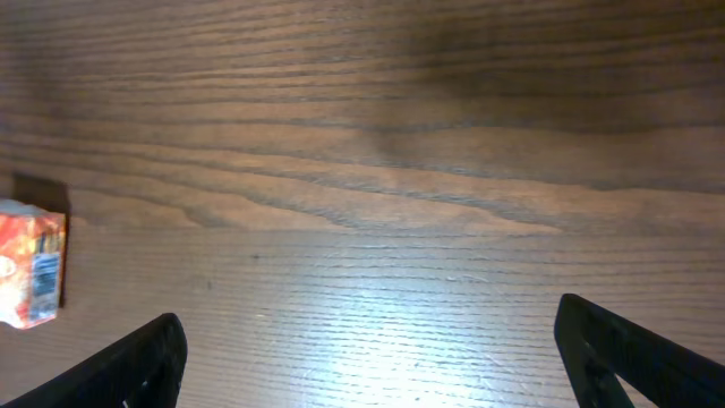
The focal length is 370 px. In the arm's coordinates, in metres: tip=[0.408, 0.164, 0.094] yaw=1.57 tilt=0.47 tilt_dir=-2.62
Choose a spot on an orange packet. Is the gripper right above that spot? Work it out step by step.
Orange packet: at (31, 226)
Where the gripper would land: (408, 264)
Error right in the image ≈ -0.229 m
Error up in the image ≈ 0.016 m
Image right, in the arm's axes = (cos(yaw), sin(yaw)) = (cos(1.57), sin(1.57)) = (0.001, 1.000)
Image up, in the arm's axes = (-sin(yaw), cos(yaw)) = (-1.000, 0.001)
Move = error right * image right + error up * image up = -0.229 * (0.001, 1.000) + 0.016 * (-1.000, 0.001) = (-0.016, -0.229) m
Goal = tip + move = (0.408, 0.164) + (-0.016, -0.229) = (0.392, -0.065) m
Distance to move = sqrt((-0.016)^2 + (-0.229)^2) = 0.230 m
Lined up (within 0.02 m)? 0.230 >= 0.02, so no
